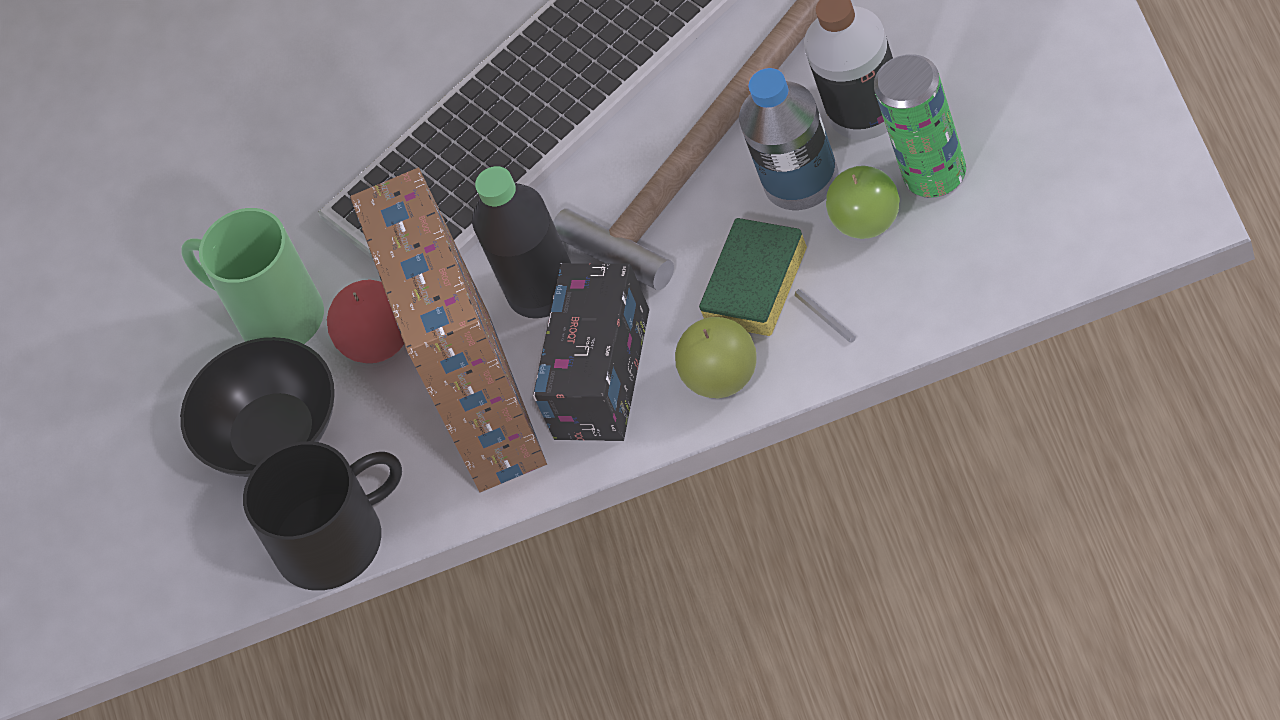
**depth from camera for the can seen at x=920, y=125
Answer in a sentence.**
It's 11.5 ft away.

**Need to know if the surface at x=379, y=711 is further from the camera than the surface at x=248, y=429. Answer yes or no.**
yes

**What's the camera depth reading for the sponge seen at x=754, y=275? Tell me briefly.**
Estimated at 11.7 ft.

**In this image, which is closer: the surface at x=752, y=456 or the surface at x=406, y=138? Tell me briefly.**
Closer: the surface at x=406, y=138

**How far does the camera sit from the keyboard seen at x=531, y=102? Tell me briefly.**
Close to 12.3 ft.

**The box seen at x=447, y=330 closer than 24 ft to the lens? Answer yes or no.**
yes

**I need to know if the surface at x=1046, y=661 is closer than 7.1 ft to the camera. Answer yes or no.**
no

